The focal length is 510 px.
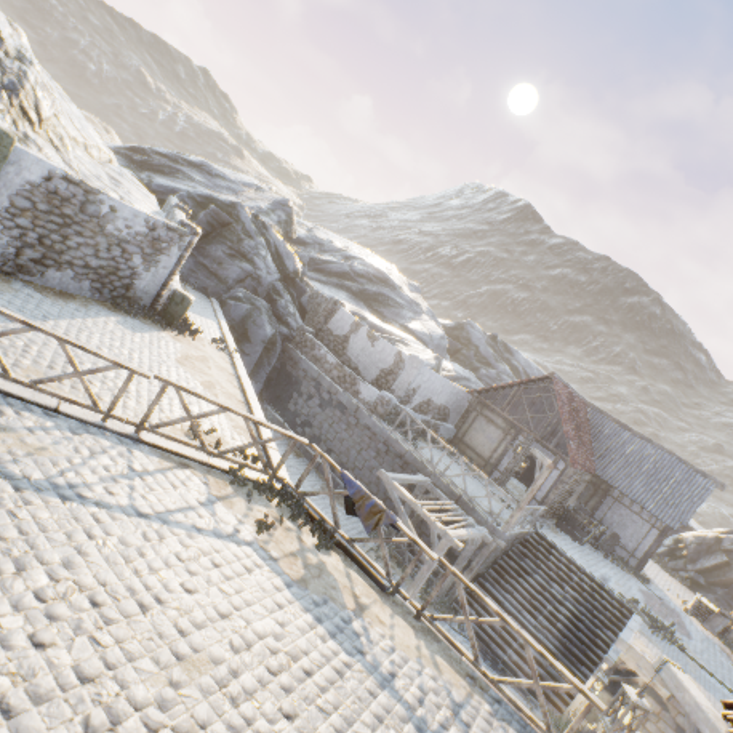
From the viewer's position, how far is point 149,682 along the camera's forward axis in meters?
5.56

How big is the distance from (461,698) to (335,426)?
15.4 metres

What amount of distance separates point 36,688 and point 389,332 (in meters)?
28.9

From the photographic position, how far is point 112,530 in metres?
7.20

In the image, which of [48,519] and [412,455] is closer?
[48,519]

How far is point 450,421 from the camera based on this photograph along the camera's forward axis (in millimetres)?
26833

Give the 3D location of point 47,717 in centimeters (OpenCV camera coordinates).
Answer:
(-279, 306, 471)

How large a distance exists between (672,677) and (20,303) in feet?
45.3

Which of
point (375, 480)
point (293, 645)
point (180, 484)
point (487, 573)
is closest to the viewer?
point (293, 645)

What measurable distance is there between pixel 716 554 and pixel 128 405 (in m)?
35.6

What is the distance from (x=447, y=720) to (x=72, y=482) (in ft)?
21.2

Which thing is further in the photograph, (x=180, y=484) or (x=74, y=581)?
(x=180, y=484)

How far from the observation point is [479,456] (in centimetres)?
2572

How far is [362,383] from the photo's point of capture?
2348 centimetres

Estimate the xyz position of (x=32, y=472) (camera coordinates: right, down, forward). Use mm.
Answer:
(-4607, 1455, 7270)

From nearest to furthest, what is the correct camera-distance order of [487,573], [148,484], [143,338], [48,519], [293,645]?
1. [48,519]
2. [293,645]
3. [148,484]
4. [143,338]
5. [487,573]

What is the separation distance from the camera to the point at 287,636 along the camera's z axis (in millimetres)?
7372

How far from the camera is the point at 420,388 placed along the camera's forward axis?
24114mm

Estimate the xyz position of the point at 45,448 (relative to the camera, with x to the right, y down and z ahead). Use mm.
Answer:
(-4815, 1221, 7880)

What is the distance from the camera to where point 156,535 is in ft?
25.0

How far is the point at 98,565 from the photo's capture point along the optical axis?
652 centimetres

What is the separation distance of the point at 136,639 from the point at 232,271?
2109 centimetres

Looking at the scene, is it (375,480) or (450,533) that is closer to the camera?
(450,533)
